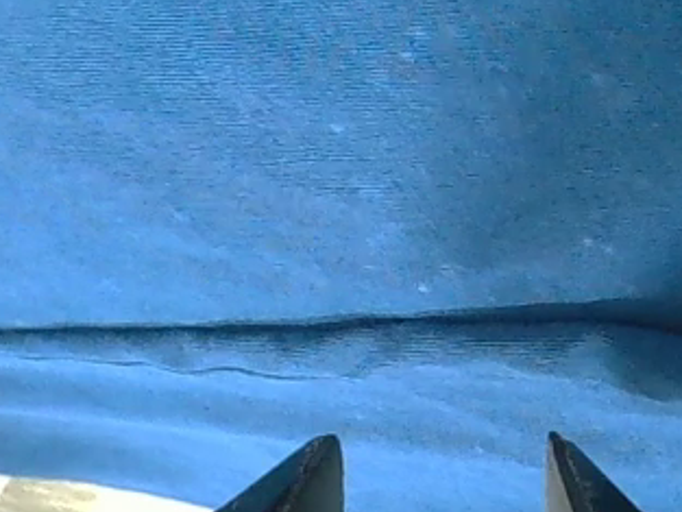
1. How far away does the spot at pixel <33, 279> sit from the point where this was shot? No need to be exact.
about 22 centimeters
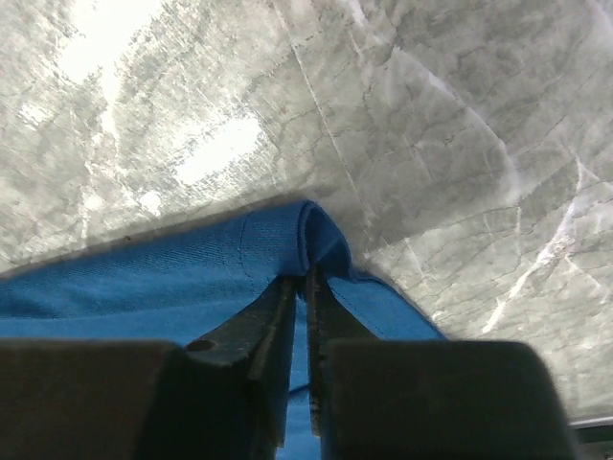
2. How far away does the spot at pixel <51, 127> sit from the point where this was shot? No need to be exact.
about 11 centimeters
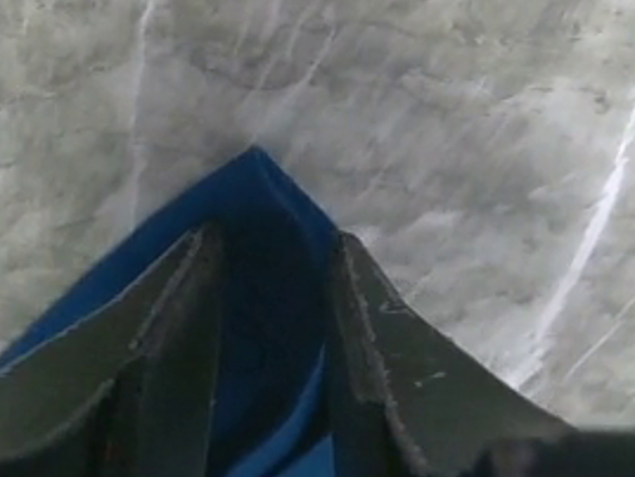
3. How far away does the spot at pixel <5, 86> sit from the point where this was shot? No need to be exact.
about 13 centimeters
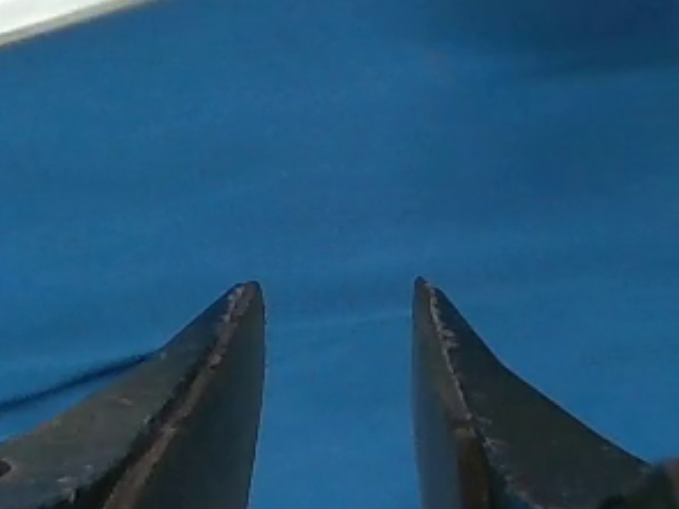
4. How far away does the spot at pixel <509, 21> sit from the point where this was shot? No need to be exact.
about 19 centimeters
